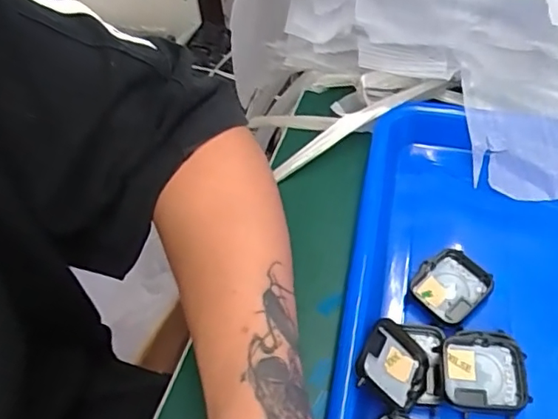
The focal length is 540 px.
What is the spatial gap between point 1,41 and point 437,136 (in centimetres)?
26.5

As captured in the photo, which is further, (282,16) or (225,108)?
(282,16)

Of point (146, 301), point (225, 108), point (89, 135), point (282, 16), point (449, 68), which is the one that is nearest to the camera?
point (89, 135)

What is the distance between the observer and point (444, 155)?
0.387m

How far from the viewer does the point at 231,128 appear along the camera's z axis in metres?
0.323

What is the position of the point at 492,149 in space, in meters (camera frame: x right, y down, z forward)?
(0.145, -0.041, 0.358)

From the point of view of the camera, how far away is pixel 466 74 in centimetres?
37.5

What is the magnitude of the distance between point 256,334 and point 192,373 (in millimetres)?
72

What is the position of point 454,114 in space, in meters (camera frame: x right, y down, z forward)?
(0.122, -0.066, 0.368)

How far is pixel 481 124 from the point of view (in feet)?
1.194

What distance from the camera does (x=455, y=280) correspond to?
0.317 m

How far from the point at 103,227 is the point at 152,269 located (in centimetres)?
75.2

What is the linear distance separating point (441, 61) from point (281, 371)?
254 millimetres

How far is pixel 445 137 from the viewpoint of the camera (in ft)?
1.231

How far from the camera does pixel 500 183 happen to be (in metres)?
0.368

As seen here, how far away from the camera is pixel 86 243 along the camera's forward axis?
370 mm

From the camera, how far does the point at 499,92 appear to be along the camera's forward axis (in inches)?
14.74

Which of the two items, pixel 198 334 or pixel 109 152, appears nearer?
pixel 198 334

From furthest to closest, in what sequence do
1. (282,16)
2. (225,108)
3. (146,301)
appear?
(146,301)
(282,16)
(225,108)

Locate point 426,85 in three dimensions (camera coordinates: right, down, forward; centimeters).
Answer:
(10.5, -8.8, 38.0)

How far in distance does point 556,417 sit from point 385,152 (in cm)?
19.4

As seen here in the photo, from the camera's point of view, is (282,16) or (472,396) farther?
(282,16)

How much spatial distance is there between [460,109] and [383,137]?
0.057m
